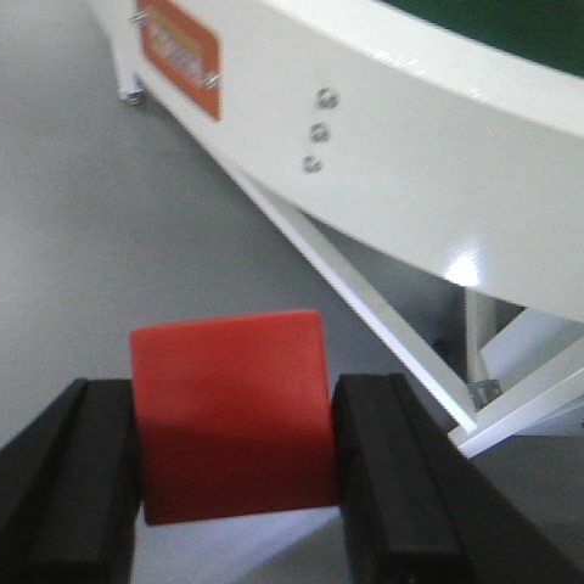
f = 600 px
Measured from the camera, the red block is 0.105 m away.
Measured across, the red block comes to 0.034 m.
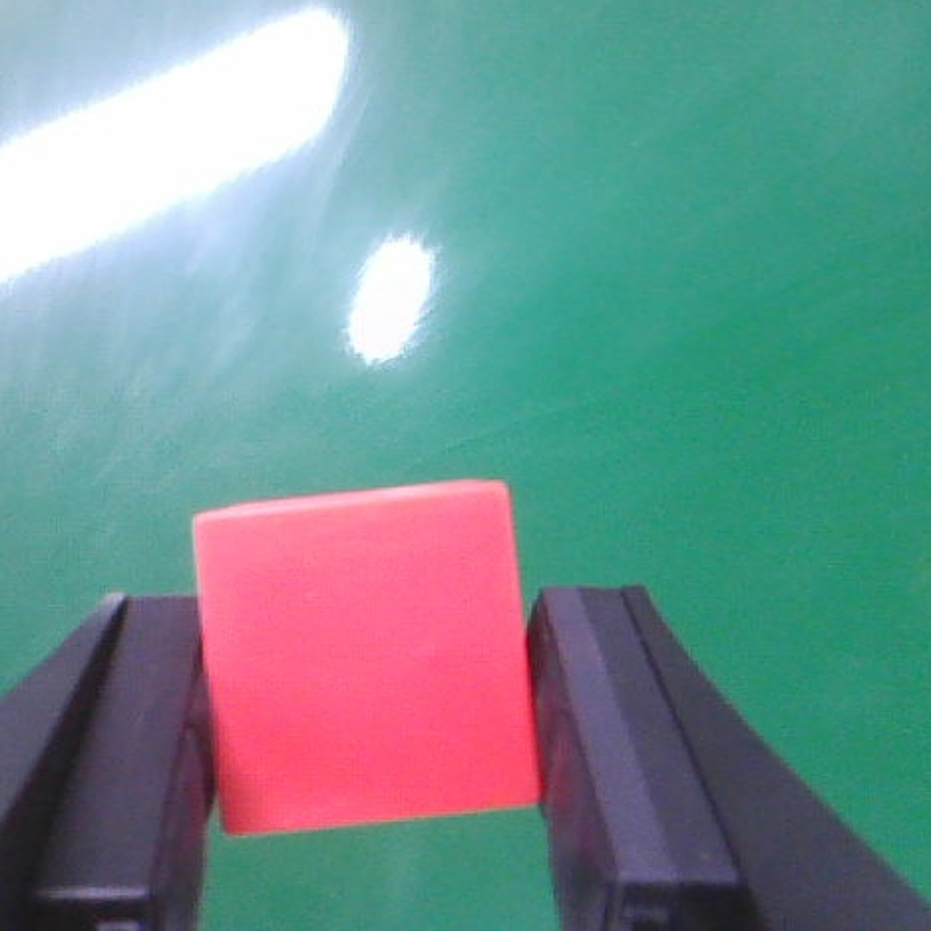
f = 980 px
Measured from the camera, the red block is 0.106 m away.
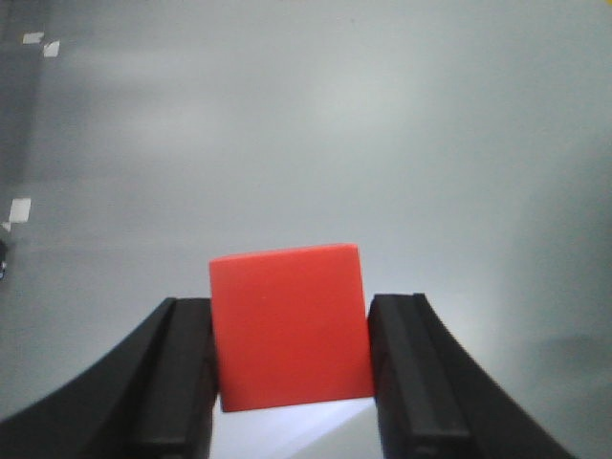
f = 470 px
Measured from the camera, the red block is 0.109 m away.
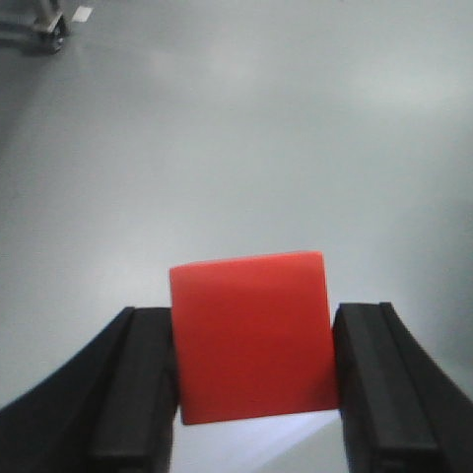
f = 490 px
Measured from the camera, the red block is 0.112 m away.
